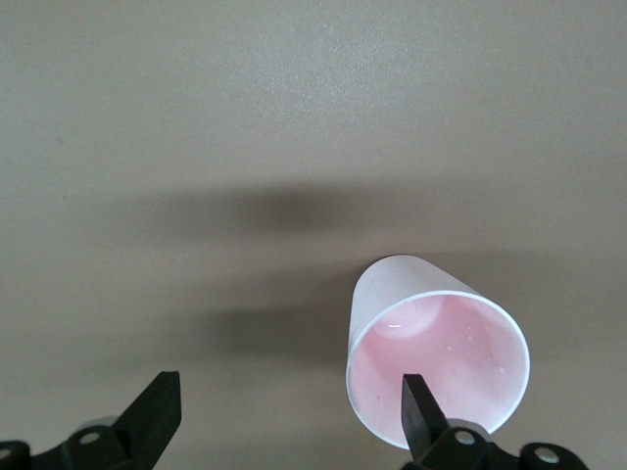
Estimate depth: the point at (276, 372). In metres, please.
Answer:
0.242 m
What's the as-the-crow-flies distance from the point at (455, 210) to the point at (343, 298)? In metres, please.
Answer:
0.083 m
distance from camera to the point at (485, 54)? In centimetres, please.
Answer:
19.8 cm
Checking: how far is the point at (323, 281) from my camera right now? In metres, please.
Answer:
0.228 m
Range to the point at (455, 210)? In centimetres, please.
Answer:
21.8 cm
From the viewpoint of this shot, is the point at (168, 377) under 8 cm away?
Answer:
No
